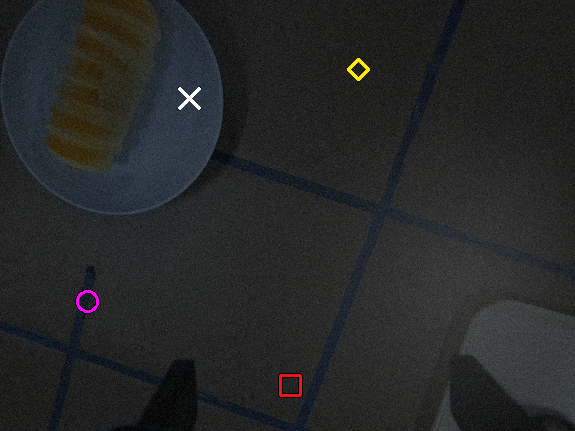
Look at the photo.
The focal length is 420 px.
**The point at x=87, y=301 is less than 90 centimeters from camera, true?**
yes

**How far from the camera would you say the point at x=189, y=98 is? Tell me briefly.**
Looking through the camera, the point at x=189, y=98 is about 37.2 centimeters away.

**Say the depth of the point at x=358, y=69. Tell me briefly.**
The depth of the point at x=358, y=69 is 36.0 centimeters.

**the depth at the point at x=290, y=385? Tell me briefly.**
The estimated depth of the point at x=290, y=385 from the camera is 41.2 centimeters.

